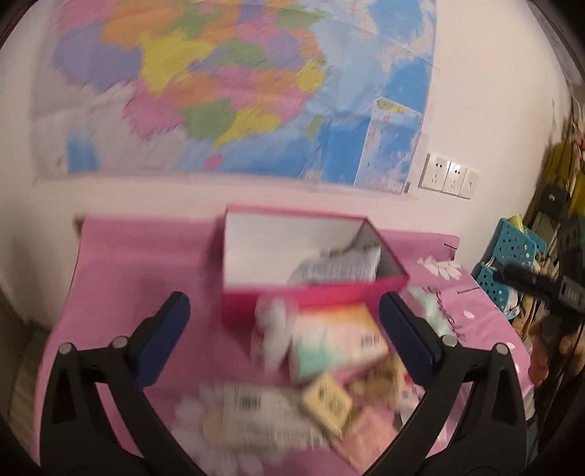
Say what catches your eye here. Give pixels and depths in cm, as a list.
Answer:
- barcoded wrapper (263, 414): 18.8 cm
- pastel tissue pack (333, 341): 24.3 cm
- pink flowered cloth (146, 271): 35.5 cm
- printed plastic packet (340, 266): 36.0 cm
- small yellow pack (327, 401): 18.8 cm

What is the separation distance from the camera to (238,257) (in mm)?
408

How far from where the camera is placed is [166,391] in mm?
193

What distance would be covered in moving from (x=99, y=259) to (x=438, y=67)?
824mm

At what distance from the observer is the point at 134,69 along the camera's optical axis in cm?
24.6

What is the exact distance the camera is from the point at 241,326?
0.292 meters

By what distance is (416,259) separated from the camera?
530 mm

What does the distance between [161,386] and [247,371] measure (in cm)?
11.5

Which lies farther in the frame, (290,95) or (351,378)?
(290,95)

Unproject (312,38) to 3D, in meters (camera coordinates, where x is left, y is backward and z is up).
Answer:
(-0.048, -0.270, 0.316)

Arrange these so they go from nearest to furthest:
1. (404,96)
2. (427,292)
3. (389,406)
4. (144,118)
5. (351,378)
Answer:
(389,406) → (351,378) → (144,118) → (404,96) → (427,292)

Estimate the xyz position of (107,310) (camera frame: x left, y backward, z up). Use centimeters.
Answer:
(28.1, -26.0, -12.8)

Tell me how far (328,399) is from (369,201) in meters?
0.391

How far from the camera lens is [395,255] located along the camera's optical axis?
0.348 meters

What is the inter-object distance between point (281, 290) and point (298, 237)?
0.630 ft

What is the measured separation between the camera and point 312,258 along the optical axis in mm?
445

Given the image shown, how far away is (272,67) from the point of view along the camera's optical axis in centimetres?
29.3

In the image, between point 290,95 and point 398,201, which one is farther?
point 398,201
